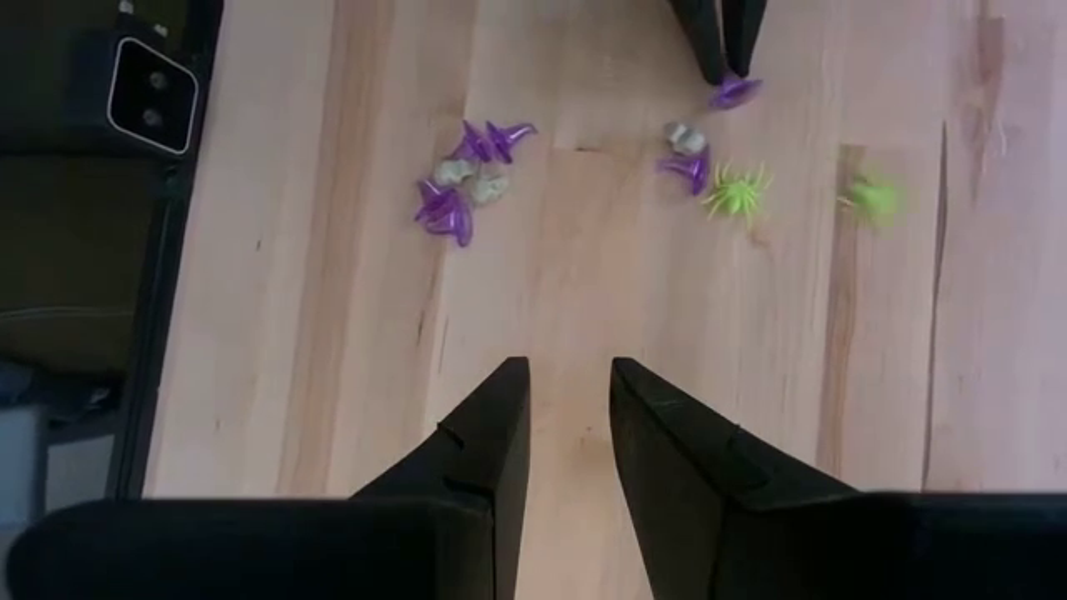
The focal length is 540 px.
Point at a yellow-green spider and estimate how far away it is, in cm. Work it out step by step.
Location: (736, 197)
Opposite edges: (714, 184), (761, 202)
Span in the image = √((761 − 714)² + (202 − 184)²) = 50 px
Actual span ≈ 2.3 cm
Distance from the camera = focal length × actual span ÷ span in the image = 540 × 2.3 ÷ 50 = 24.8 cm
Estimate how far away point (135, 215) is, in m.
0.283
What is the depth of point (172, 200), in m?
0.280
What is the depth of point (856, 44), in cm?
24.8
